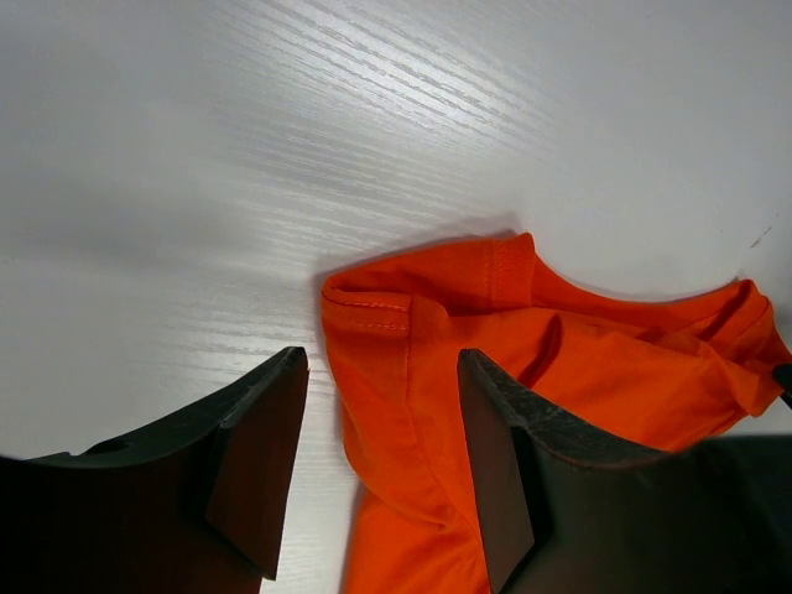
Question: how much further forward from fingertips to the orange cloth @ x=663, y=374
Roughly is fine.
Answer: Roughly 5 centimeters ahead of the tips.

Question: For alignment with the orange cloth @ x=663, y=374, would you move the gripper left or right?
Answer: Easy: right.

